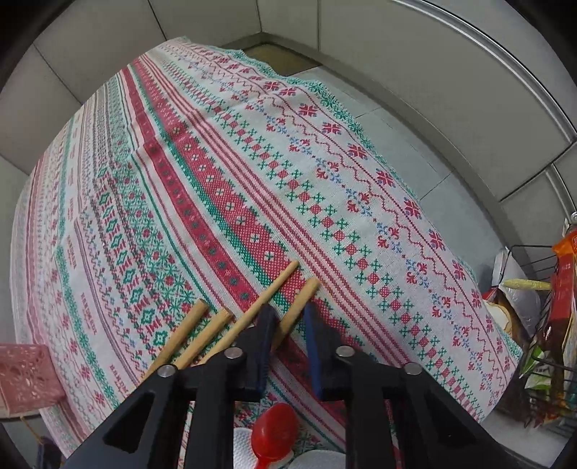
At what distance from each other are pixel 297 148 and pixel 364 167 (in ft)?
0.17

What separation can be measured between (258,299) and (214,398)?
0.248 ft

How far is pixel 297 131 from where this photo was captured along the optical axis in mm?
154

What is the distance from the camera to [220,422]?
4.8 cm

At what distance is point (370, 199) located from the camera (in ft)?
0.46

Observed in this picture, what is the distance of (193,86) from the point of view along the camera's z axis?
0.19 m

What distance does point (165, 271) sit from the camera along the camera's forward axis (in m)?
0.14

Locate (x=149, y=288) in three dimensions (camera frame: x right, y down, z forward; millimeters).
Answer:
(-100, 24, 134)

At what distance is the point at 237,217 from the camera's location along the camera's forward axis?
0.14 m

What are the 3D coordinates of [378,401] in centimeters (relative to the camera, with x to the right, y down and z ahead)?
(2.7, 4.5, 5.3)

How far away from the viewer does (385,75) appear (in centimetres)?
43.3

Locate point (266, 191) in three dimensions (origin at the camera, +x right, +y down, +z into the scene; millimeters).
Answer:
(-16, -41, 144)

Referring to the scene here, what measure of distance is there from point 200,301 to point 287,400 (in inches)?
3.22

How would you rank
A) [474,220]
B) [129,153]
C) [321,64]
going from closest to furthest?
[129,153] → [474,220] → [321,64]

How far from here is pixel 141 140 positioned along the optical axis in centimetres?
17.1

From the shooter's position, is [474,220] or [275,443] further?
[474,220]

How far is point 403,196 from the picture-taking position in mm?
140

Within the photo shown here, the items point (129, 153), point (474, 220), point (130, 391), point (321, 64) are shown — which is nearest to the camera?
point (130, 391)

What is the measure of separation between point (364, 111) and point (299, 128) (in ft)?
1.86

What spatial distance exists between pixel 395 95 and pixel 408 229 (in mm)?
587

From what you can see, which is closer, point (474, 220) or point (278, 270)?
point (278, 270)

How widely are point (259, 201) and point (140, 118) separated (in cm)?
20.8

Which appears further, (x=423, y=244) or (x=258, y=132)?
(x=258, y=132)
